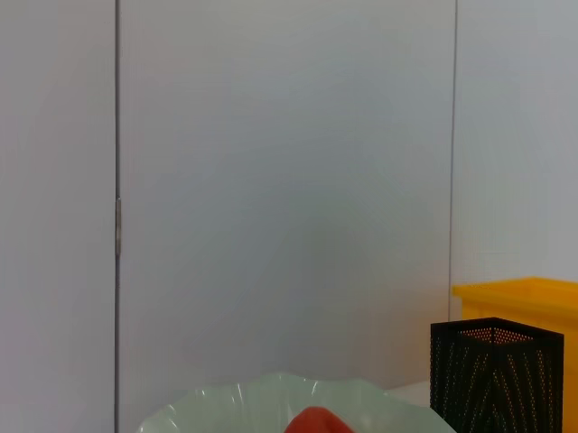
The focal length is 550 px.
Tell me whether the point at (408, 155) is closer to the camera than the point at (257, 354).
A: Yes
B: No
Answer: B
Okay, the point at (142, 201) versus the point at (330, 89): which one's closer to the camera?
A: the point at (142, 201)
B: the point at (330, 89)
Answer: A
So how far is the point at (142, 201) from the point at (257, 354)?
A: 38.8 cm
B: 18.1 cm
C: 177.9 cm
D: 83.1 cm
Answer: B
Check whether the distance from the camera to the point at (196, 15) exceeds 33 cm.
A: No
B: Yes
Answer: B
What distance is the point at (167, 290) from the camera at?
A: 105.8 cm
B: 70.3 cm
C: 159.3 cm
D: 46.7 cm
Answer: D
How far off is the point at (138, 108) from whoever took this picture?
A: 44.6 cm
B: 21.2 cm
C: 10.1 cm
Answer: A
